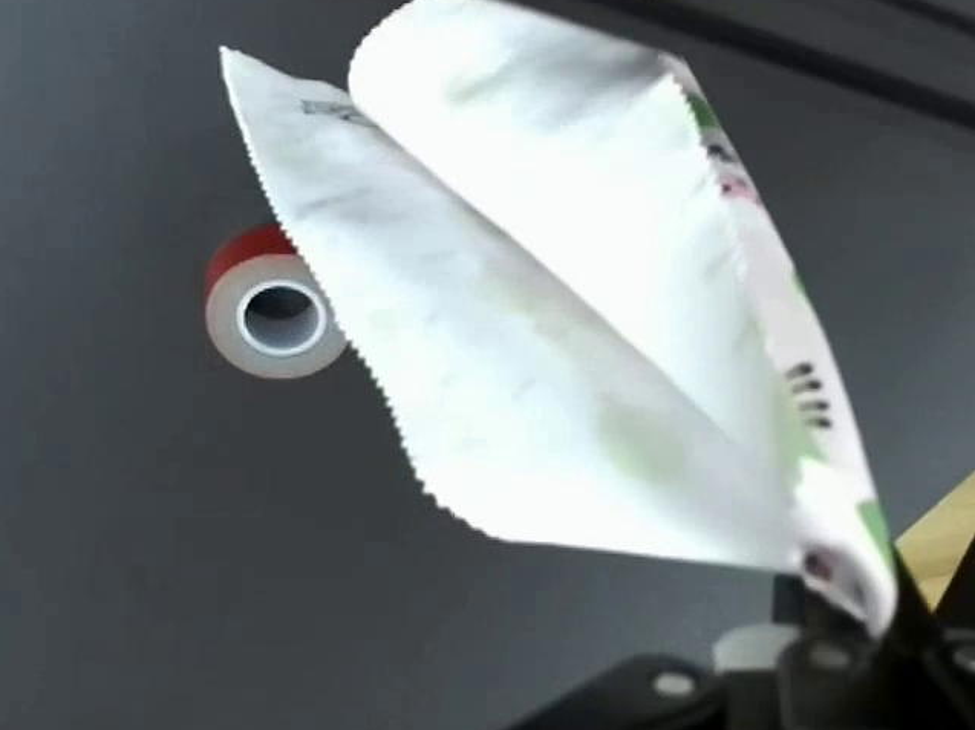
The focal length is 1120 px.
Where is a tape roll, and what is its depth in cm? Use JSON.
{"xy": [270, 317], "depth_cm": 42.5}
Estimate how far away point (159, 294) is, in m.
0.420
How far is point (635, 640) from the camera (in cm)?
61.6
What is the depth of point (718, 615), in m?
0.623
